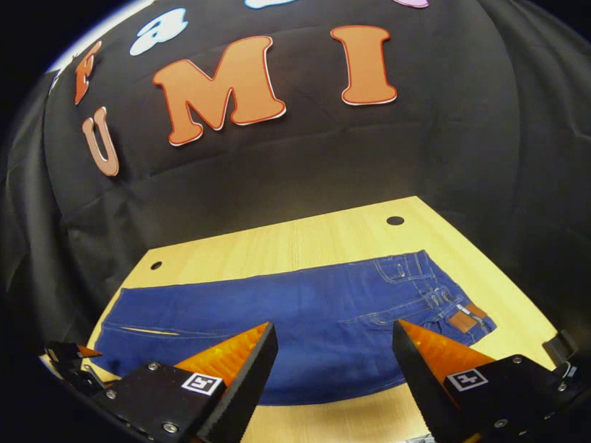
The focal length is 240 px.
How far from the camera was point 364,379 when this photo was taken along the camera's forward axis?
23.9 centimetres

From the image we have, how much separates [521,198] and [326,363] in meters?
0.779

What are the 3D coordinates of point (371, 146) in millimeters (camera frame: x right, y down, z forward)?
(213, -248, 610)

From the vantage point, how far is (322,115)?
0.558 m

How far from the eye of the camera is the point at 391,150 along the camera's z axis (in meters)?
0.616

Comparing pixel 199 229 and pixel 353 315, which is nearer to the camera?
pixel 353 315

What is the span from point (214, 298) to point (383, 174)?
0.614 meters

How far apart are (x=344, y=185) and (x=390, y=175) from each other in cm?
15.3

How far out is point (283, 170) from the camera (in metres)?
0.651

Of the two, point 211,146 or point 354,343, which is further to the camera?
point 211,146

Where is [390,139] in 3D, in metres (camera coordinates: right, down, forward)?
(0.271, -0.276, 0.595)

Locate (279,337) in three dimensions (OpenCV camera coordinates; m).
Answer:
(-0.033, 0.222, 0.347)

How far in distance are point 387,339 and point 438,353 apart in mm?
256

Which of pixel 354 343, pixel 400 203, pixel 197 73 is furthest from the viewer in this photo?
pixel 400 203

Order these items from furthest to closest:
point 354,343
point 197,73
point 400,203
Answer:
point 400,203, point 197,73, point 354,343

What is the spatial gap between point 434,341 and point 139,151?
2.671 ft

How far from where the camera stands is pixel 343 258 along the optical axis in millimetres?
523

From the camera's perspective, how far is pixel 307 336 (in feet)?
1.106

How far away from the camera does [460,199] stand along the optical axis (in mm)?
649

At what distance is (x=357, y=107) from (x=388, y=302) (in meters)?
0.548

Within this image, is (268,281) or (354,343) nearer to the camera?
(354,343)

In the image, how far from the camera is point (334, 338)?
0.321 m

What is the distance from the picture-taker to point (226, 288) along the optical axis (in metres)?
0.508
